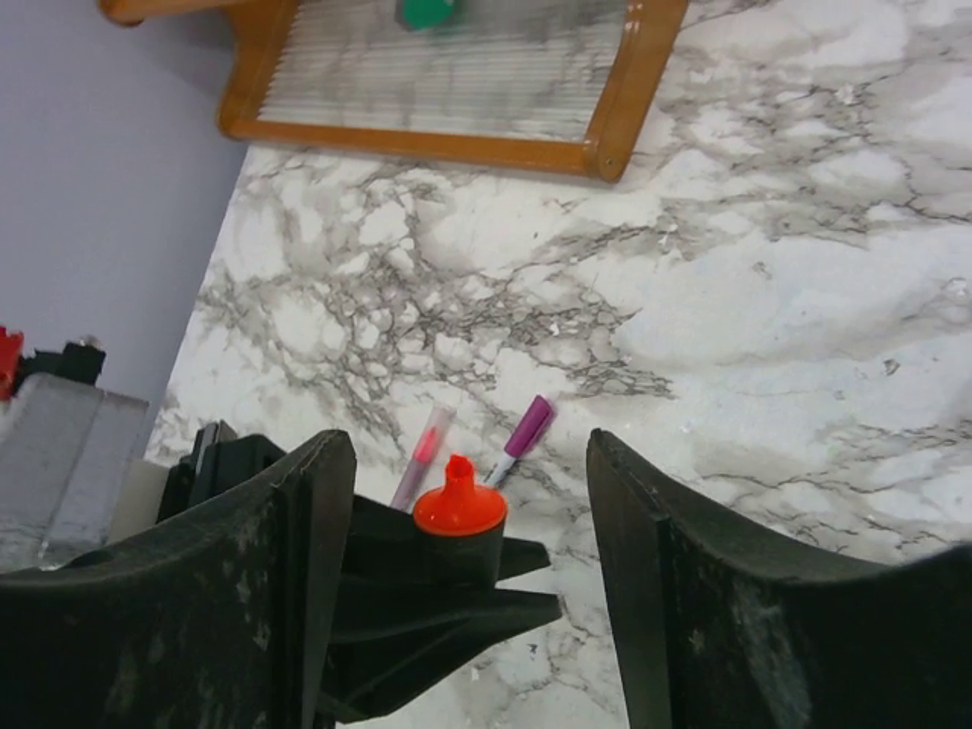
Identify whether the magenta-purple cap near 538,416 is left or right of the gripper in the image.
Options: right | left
right

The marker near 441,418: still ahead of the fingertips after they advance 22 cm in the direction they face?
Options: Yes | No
No

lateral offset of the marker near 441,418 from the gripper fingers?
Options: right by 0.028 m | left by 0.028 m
left by 0.028 m

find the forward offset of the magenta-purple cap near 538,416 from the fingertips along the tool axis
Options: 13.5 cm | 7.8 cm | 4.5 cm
13.5 cm

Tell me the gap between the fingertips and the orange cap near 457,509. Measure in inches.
0.9 in.

